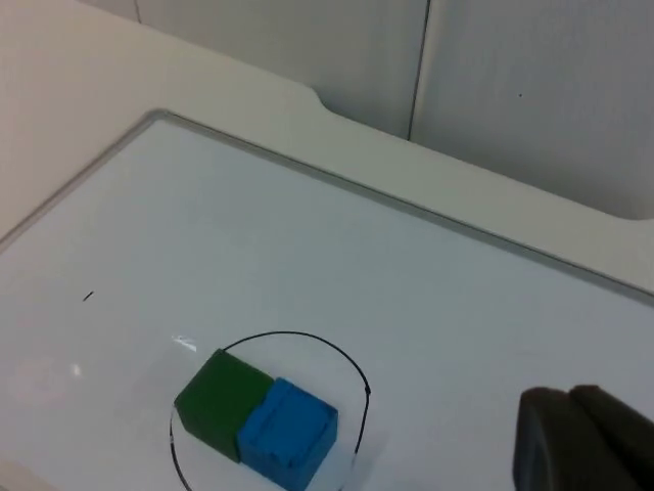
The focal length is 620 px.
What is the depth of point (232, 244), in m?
0.580
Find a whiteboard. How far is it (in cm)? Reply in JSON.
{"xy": [205, 242], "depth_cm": 58.2}
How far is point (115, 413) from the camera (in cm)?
47.2
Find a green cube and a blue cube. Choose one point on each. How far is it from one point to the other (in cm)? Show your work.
Green cube: pixel (217, 403), depth ~ 42.2 cm
Blue cube: pixel (284, 440), depth ~ 40.5 cm
Gap in the image plane ~ 5.1 cm
Depth gap = 42.2 - 40.5 = 1.7 cm
Distance = sqrt(gap in the image plane**2 + depth gap**2) = sqrt(5.1**2 + 1.7**2) = 5.4 cm
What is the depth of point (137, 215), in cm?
60.4
